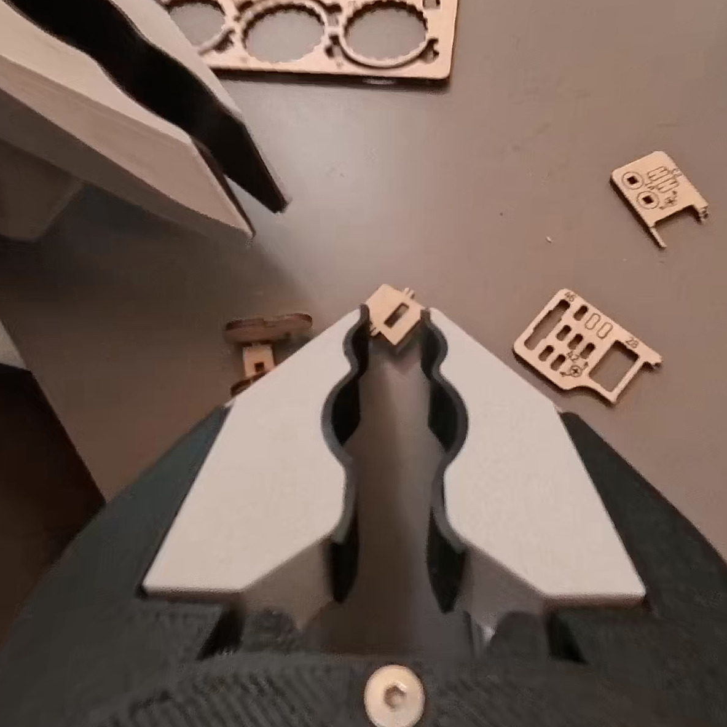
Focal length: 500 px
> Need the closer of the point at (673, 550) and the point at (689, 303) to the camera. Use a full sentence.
The nearer to the camera, of the point at (673, 550) and the point at (689, 303), is the point at (673, 550).
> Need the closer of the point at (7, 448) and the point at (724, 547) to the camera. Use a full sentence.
The nearer to the camera, of the point at (7, 448) and the point at (724, 547), is the point at (724, 547).
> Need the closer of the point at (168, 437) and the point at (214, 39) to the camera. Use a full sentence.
The nearer to the camera, of the point at (168, 437) and the point at (214, 39), is the point at (168, 437).
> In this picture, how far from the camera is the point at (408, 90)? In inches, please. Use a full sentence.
Along the camera's viewing axis, the point at (408, 90) is 7.5 inches out.
